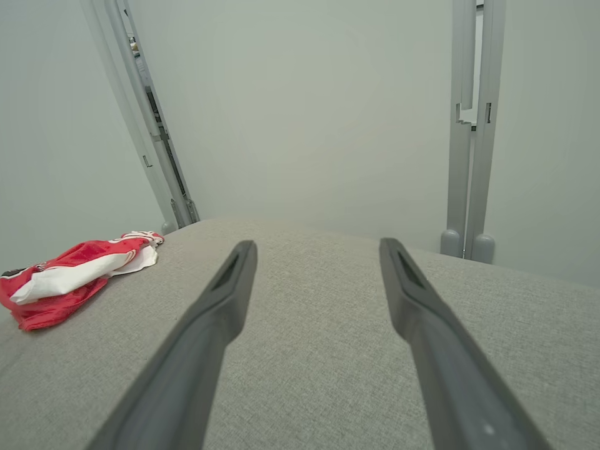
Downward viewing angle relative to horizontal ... 23 deg
